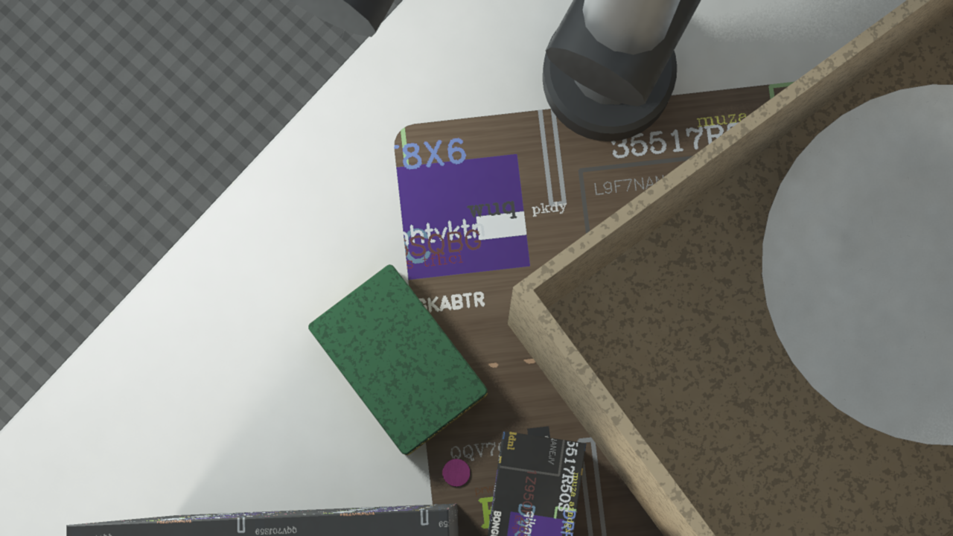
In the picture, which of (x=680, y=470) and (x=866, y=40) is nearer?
(x=866, y=40)

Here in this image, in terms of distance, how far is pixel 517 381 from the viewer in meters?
1.179

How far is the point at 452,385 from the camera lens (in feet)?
3.767

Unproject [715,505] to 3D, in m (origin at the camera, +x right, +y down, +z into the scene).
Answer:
(0.163, 0.162, 1.164)

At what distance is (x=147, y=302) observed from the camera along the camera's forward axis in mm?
1187

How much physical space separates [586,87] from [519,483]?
0.272 metres

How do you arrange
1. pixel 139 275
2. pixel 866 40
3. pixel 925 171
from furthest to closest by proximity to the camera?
pixel 139 275 → pixel 925 171 → pixel 866 40

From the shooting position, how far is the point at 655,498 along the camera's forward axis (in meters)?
1.032

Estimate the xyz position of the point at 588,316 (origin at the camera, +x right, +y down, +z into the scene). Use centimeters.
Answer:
(7.8, 3.4, 118.1)

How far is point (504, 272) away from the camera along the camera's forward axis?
1188 millimetres

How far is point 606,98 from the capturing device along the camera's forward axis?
1151mm

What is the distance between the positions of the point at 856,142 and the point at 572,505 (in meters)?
0.298

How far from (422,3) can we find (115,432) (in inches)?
14.56

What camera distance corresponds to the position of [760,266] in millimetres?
1185

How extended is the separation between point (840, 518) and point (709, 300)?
0.568 feet

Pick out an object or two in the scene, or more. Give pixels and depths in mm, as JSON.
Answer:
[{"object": "coin", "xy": [456, 472], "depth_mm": 1169}]

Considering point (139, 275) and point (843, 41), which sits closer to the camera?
point (843, 41)

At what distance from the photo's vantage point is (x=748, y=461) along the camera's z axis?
1.168 meters
